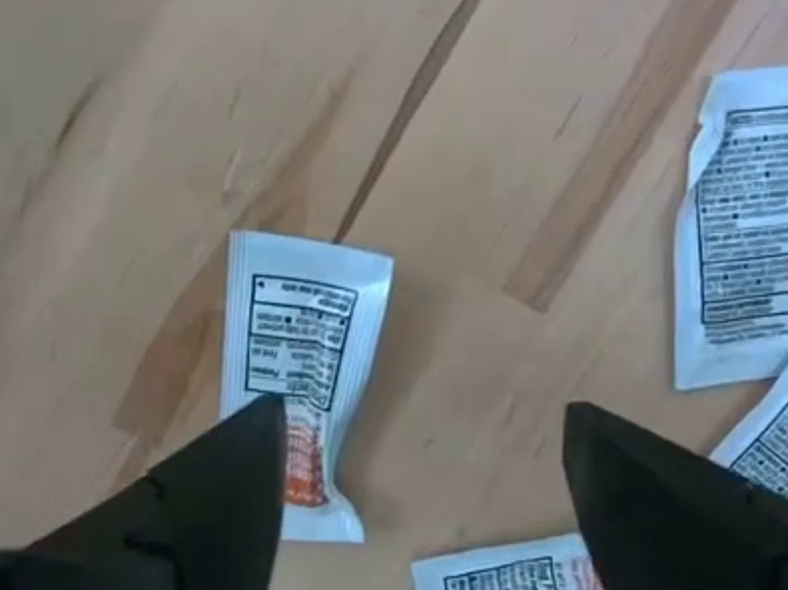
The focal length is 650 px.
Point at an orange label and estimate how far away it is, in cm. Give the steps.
Position in the image: (304, 471)
Opposite edges: (306, 427), (306, 505)
Apparent size = 505 - 427 = 78 px
Actual size ≈ 1.7 cm
Distance from the camera = focal length · actual size / apparent size = 650 · 1.7 / 78 = 14.2 cm
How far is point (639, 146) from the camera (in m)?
0.129
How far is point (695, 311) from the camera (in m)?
0.134
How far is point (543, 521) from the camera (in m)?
0.141
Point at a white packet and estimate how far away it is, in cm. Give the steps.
Position in the image: (310, 288)
Opposite edges: (225, 380), (362, 395)
Apparent size = √((362 - 225)² + (395 - 380)²) = 138 px
Actual size ≈ 2.8 cm
Distance from the camera = focal length · actual size / apparent size = 650 · 2.8 / 138 = 13.2 cm
